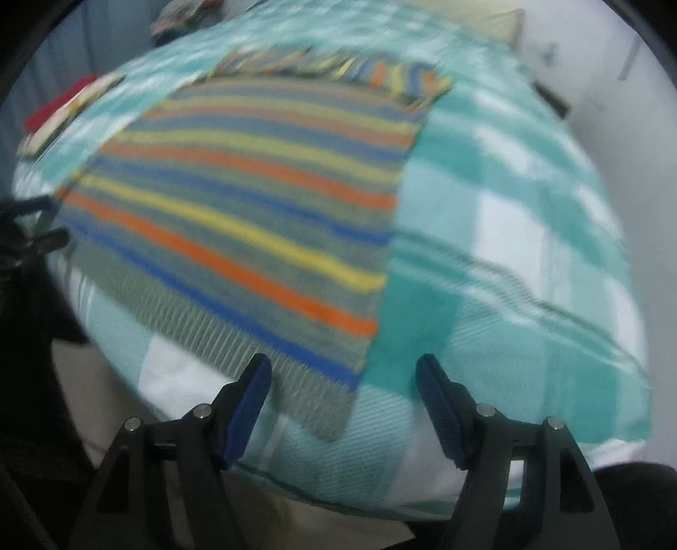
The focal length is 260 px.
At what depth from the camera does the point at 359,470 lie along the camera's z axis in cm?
11.0

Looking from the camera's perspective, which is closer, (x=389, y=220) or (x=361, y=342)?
(x=361, y=342)

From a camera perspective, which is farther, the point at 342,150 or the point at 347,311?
the point at 342,150

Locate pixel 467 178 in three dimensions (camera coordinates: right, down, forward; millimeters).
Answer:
(105, -94, 184)

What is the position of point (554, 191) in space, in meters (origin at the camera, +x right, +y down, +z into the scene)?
(0.239, -0.112, 0.201)

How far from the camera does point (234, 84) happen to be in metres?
0.249

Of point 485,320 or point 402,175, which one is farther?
point 402,175

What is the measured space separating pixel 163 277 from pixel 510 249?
23.5 cm

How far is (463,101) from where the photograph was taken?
275mm

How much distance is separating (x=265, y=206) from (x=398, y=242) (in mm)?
88

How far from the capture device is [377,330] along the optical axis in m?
0.136

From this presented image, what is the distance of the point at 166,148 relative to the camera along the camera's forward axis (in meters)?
0.181

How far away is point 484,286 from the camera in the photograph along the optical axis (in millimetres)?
147

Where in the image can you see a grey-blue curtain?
[71, 46]

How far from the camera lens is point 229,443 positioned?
6.4 cm

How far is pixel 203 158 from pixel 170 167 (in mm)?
32

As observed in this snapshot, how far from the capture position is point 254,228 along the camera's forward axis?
151 millimetres

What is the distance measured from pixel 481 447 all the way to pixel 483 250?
0.444 feet
